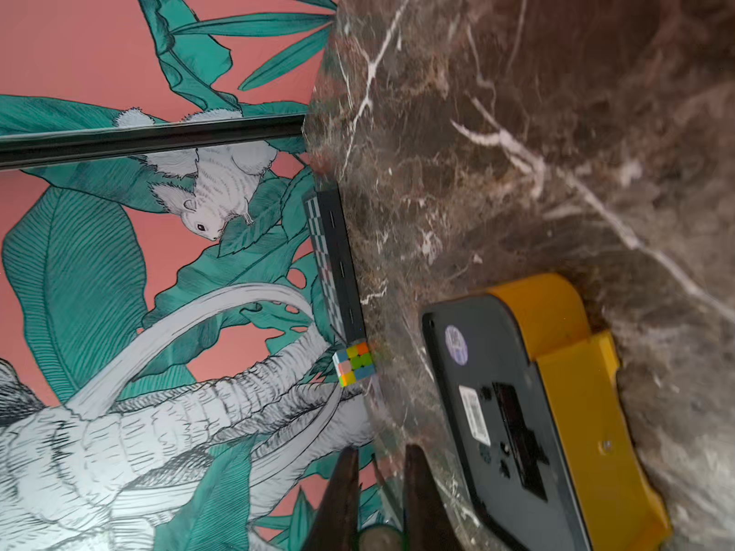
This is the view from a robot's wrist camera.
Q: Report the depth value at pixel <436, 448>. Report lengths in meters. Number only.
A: 0.35
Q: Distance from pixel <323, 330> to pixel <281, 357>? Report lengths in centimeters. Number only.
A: 10
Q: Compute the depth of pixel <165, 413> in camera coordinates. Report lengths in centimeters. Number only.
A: 60
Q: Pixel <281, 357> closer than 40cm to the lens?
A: No.
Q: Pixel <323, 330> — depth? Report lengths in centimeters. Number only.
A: 69
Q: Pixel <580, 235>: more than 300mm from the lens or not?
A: No.
